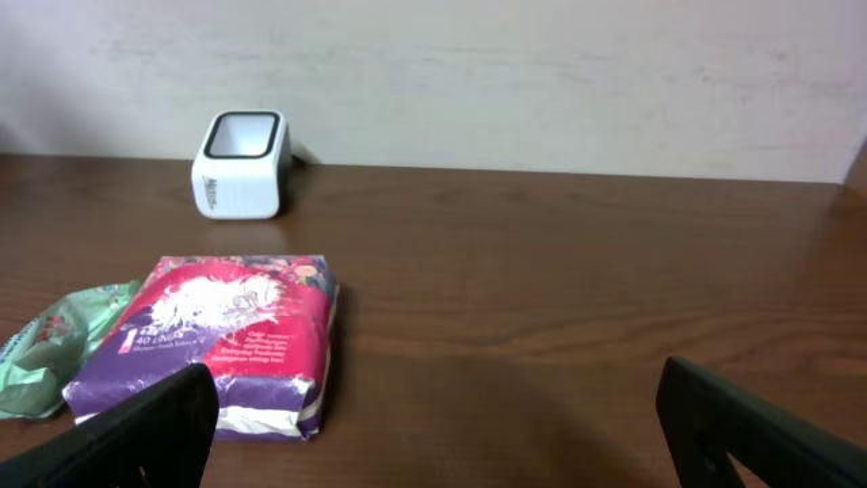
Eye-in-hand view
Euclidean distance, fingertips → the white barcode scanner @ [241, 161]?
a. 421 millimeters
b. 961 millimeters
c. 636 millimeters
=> a
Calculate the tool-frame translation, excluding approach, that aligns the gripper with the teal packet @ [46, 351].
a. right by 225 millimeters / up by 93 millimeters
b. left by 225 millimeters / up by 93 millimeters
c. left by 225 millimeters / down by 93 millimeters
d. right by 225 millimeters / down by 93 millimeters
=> c
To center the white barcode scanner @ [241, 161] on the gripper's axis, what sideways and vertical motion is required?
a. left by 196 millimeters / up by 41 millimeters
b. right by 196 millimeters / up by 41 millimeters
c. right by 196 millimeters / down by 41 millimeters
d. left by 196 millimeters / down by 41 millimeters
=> d
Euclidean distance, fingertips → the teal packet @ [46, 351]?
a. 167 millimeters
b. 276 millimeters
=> b
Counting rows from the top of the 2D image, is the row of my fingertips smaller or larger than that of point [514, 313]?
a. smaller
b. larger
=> b
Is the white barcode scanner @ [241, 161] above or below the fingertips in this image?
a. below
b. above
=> b
